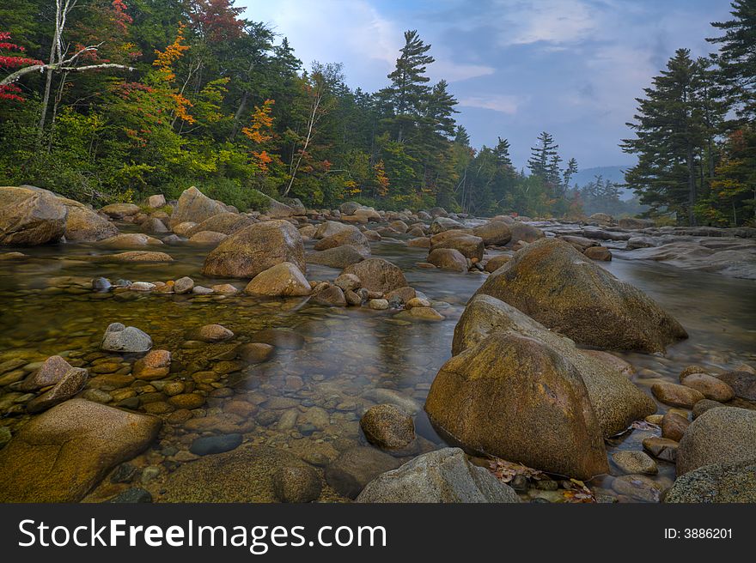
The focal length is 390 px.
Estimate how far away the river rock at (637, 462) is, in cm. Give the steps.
Edge pixels: (612, 461), (656, 463)
Actual size ~ 29.6 cm
Size in pixels = sqrt((656 - 612)**2 + (463 - 461)**2) = 44 px
Depth = focal length * actual size / size in pixels = 390 * 29.6 / 44 = 262.4 cm
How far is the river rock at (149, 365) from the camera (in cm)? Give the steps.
Edge pixels: (133, 364), (170, 364)
Actual size ~ 34.1 cm
Size in pixels = 170 - 133 = 37 px
Depth = focal length * actual size / size in pixels = 390 * 34.1 / 37 = 359.4 cm
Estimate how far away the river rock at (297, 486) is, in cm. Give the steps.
Edge pixels: (272, 484), (321, 484)
Actual size ~ 28.4 cm
Size in pixels = 321 - 272 = 49 px
Depth = focal length * actual size / size in pixels = 390 * 28.4 / 49 = 226.0 cm
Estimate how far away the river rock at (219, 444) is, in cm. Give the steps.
Edge pixels: (189, 448), (242, 439)
Actual size ~ 36.1 cm
Size in pixels = sqrt((242 - 189)**2 + (448 - 439)**2) = 54 px
Depth = focal length * actual size / size in pixels = 390 * 36.1 / 54 = 260.7 cm
